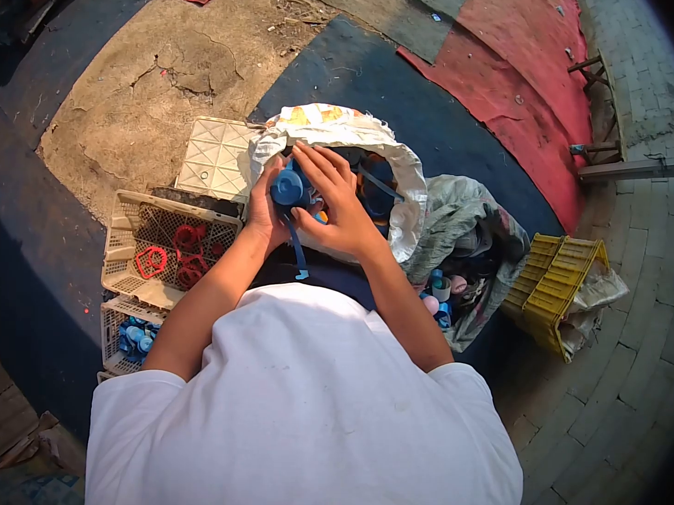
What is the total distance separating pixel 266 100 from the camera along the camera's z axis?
130.5 cm

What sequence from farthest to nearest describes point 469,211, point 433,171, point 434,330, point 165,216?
point 433,171 → point 165,216 → point 469,211 → point 434,330

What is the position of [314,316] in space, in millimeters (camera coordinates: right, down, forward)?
(-24, 75, 323)

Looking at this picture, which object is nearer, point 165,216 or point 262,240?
point 262,240

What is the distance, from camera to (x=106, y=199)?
1.19 m

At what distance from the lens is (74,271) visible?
1206 mm

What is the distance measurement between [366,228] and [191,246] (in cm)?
76.7

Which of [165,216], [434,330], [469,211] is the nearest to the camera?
[434,330]

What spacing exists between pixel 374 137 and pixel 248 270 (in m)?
0.35

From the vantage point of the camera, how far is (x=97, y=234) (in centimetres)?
123.4

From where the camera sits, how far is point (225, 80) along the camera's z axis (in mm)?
1249

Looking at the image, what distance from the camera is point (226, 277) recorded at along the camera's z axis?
0.40 meters

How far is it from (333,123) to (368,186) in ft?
0.59

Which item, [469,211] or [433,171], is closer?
[469,211]

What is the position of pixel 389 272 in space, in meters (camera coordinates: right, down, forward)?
(0.075, 0.029, 0.397)

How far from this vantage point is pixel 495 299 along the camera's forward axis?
2.702 ft

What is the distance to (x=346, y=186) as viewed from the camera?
1.259 ft

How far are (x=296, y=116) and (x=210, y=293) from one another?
40.0 centimetres

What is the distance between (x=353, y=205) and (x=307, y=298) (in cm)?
13.7

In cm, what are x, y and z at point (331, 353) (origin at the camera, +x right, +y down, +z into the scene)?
(-0.3, 10.0, 26.9)

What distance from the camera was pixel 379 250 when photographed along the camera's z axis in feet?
1.31

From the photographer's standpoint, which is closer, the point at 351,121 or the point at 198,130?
the point at 351,121

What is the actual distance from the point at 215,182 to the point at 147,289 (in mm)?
499
